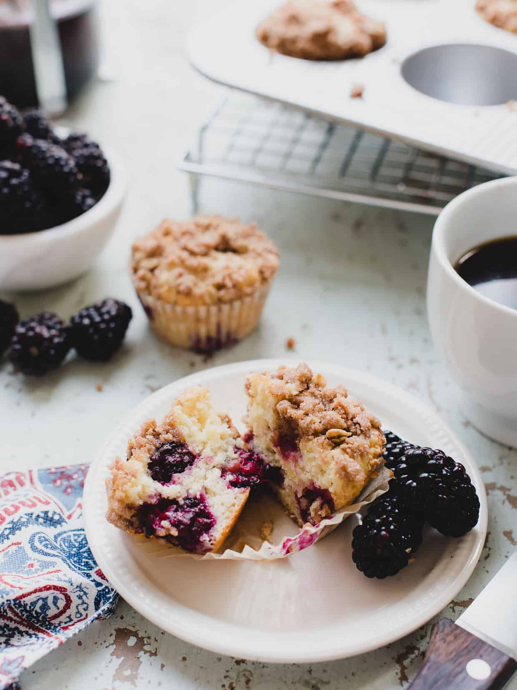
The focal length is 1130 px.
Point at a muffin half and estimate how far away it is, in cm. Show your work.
Pixel: (312, 441)
Edge pixels: (272, 373), (350, 503)
Apparent size = sqrt((350 - 272)**2 + (503 - 373)**2) = 152 px
True size ~ 6.5 cm
Depth = focal length * true size / apparent size = 1130 * 6.5 / 152 = 48.3 cm
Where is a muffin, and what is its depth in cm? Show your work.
Pixel: (183, 477)
Edge pixels: (141, 534), (227, 417)
Apparent size = sqrt((227 - 141)**2 + (534 - 417)**2) = 145 px
True size ~ 6.1 cm
Depth = focal length * true size / apparent size = 1130 * 6.1 / 145 = 47.5 cm
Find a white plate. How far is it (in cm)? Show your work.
Pixel: (301, 580)
Edge pixels: (94, 555), (480, 550)
Apparent size = sqrt((480 - 94)**2 + (555 - 550)**2) = 386 px
True size ~ 15.9 cm
Depth = focal length * true size / apparent size = 1130 * 15.9 / 386 = 46.5 cm
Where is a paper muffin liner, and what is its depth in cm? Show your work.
Pixel: (276, 527)
Edge pixels: (148, 552), (386, 490)
Apparent size = sqrt((386 - 148)**2 + (552 - 490)**2) = 246 px
True size ~ 10.5 cm
Depth = focal length * true size / apparent size = 1130 * 10.5 / 246 = 48.2 cm
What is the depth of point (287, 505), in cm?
49.5
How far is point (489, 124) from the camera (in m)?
0.59
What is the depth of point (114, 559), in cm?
46.8
